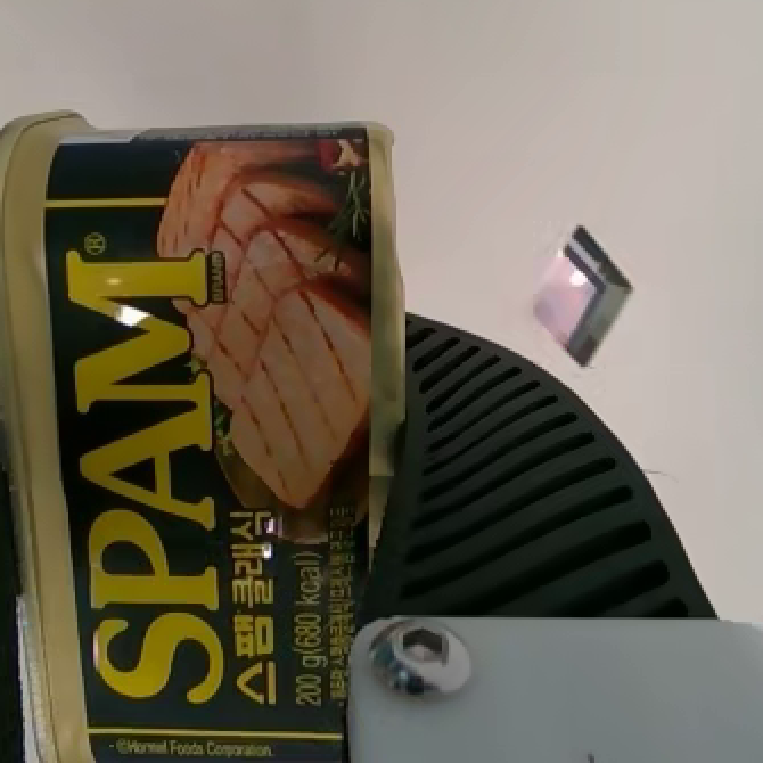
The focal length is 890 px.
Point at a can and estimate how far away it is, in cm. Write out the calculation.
Location: (194, 294)
Opposite edges: (4, 451), (397, 424)
Apparent size = sqrt((397 - 4)^2 + (451 - 424)^2) = 394 px
Real size: about 4.7 cm
Depth = focal length * real size / apparent size = 890 * 4.7 / 394 = 10.6 cm
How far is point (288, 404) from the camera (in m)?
0.105
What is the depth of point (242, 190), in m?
0.102
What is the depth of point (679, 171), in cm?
46.9
